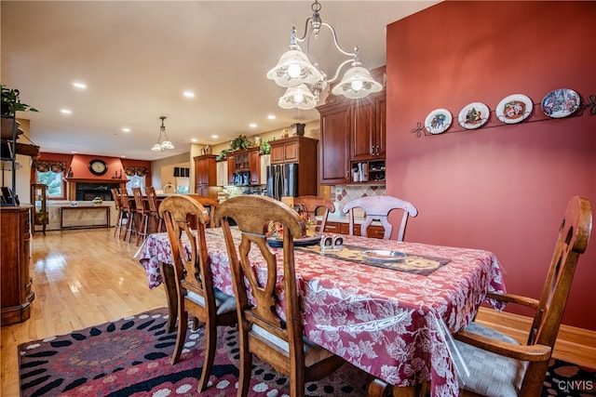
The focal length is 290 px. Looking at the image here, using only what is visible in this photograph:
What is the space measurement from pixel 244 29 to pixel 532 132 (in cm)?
264

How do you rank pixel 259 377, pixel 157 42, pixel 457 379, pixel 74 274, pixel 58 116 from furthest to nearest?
pixel 58 116 → pixel 74 274 → pixel 157 42 → pixel 259 377 → pixel 457 379

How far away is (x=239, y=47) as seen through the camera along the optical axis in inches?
125

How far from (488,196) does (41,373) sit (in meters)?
3.23

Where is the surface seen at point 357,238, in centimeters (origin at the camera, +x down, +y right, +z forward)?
(28, 41, 197)

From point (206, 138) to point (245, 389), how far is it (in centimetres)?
778

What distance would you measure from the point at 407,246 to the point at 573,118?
1.48 m

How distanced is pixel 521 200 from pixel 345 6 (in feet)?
7.02

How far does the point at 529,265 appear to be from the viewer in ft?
6.93

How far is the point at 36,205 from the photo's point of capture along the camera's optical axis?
7.53m

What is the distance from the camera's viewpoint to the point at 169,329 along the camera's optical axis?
83.7 inches

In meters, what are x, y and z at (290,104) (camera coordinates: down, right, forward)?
(-0.80, -0.07, 2.43)

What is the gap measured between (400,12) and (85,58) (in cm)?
354

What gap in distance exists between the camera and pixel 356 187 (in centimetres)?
422

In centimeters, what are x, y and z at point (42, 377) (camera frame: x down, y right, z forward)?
(102, -146, 164)

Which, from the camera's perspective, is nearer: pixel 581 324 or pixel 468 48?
pixel 581 324

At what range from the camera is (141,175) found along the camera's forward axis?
1290 cm

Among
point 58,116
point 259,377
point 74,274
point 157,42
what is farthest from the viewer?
point 58,116

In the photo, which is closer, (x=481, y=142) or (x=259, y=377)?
(x=259, y=377)

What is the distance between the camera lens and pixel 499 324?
223 centimetres

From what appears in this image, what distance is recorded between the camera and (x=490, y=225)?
2.27 m

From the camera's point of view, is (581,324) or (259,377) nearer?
(259,377)

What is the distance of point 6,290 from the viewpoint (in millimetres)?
2238
